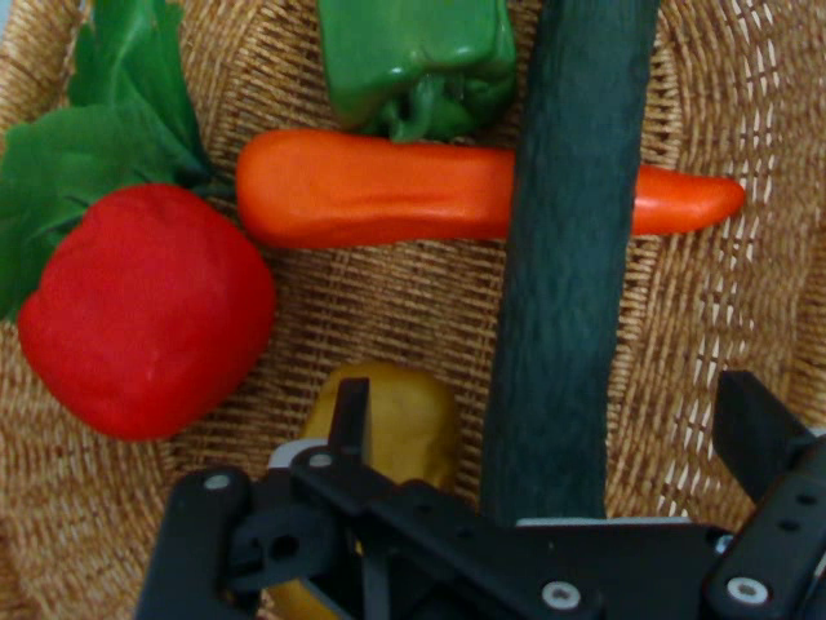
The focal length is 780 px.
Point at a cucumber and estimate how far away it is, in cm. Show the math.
Location: (568, 260)
Endpoints: (508, 253), (625, 266)
Apparent size = sqrt((625 - 508)**2 + (266 - 253)**2) = 118 px
Real size ~ 3.4 cm
Distance = focal length * real size / apparent size = 780 * 3.4 / 118 = 22.5 cm
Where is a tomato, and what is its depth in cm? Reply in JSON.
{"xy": [142, 310], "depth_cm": 23.4}
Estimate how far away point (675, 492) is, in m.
0.27
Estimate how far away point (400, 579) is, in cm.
11.7
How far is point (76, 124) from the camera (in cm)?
25.2
